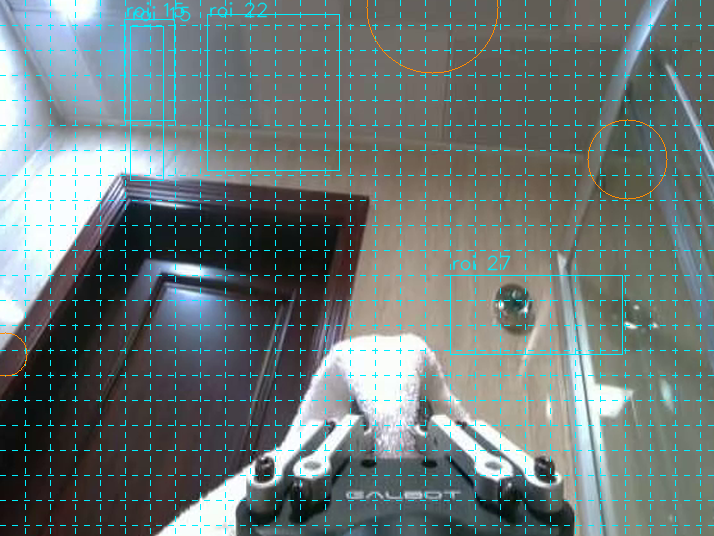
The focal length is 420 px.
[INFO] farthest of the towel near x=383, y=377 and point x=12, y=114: Point x=12, y=114.
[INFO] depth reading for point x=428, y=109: 1.264 meters.
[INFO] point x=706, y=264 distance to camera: 0.504 meters.
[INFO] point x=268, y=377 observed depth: 1.068 meters.
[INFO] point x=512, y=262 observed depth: 1.072 meters.
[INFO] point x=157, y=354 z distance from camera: 1.137 meters.
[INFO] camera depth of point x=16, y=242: 1.278 meters.
